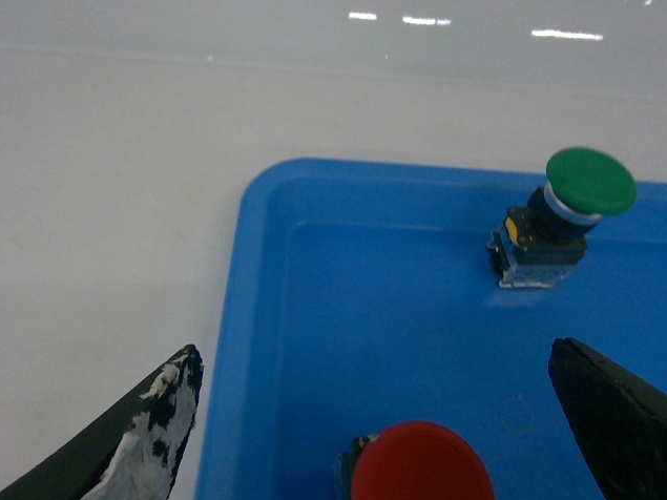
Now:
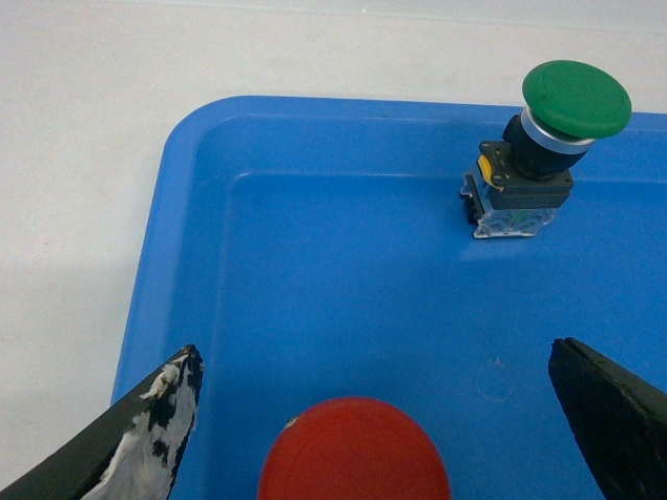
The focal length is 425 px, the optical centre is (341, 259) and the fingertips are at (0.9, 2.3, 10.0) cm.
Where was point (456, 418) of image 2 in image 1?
[485, 447]
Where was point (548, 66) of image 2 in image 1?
[568, 153]
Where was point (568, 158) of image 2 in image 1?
[582, 227]
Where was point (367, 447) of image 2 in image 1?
[432, 460]
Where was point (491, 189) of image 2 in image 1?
[516, 248]
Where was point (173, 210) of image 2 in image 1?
[252, 256]
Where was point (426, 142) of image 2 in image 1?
[459, 201]
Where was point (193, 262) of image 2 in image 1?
[265, 297]
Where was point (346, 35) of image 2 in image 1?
[384, 98]
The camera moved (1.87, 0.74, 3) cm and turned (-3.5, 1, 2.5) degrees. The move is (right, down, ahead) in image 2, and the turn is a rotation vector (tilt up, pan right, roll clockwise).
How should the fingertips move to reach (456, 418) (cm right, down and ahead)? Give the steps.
Match in image 1: (485, 447)
Lens distortion: small
With the camera's turn undone = (485, 447) rotated by (3.5, -1, -2.5) degrees = (481, 410)
Shift in x = 481 - 456 = 25 px
Pixels from centre = 481 - 341 = 140 px
Depth = (focal length * move right - pixels from centre * move ahead) / shift = (425 * 1.87 - 140 * 3) / 25 = (794.75 - 420) / 25 = 374.75 / 25 = 15.0 cm
Right of the camera = (x - centre x) * depth / focal length = (456 - 341) * 15.0 / 425 = 4.1 cm
Down from the camera = (y - centre y) * depth / focal length = (418 - 259) * 15.0 / 425 = 5.6 cm
Offset = (right, down, depth) - fingertips = (4.1, 5.6, 15.0) - (0.9, 2.3, 10.0) = (3.2, 3.3, 5.0) cm
Would the fingertips close on that exact spot? no
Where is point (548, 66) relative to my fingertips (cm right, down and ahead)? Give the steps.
Match in image 1: (568, 153)
Lens distortion: small
With the camera's turn undone = (568, 153) rotated by (3.5, -1, -2.5) degrees = (557, 116)
Shift in y = 116 - 66 = 50 px
Pixels from centre = 116 - 259 = -143 px
Depth = (focal length * move down - pixels from centre * move ahead) / shift = (425 * 0.74 - (-143) * 3) / 50 = (314.5 - (-429)) / 50 = 743.5 / 50 = 14.9 cm
Right of the camera = (x - centre x) * depth / focal length = (548 - 341) * 14.9 / 425 = 7.3 cm
Down from the camera = (y - centre y) * depth / focal length = (66 - 259) * 14.9 / 425 = -6.8 cm
Offset = (right, down, depth) - fingertips = (7.3, -6.8, 14.9) - (0.9, 2.3, 10.0) = (6.4, -9.1, 4.9) cm
Would the fingertips close on that exact spot? no
